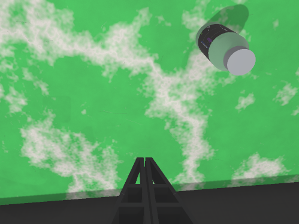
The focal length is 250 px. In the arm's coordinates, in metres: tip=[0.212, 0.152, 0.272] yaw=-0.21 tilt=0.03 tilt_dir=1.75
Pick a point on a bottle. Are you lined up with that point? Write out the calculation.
Bottle: at (225, 48)
Going straight down, the gripper lands at: (134, 41)
Offset right in the picture ≈ 0.102 m
Offset up in the picture ≈ 0.016 m (as if seen from straight overhead; perspective puts the point's pixel below the landing spot)
Picture right, in the arm's axes = (cos(yaw), sin(yaw)) = (cos(-0.21), sin(-0.21)) = (0.978, -0.208)
Picture up, in the arm's axes = (-sin(yaw), cos(yaw)) = (0.208, 0.978)
Move = offset right * picture right + offset up * picture up = 0.102 * (0.978, -0.208) + 0.016 * (0.208, 0.978) = (0.103, -0.006) m
Goal = tip + move = (0.212, 0.152) + (0.103, -0.006) = (0.315, 0.146) m
Length of the move = sqrt(0.103^2 + (-0.006)^2) = 0.103 m
Lined up (within 0.02 m)? 0.103 >= 0.02, so no
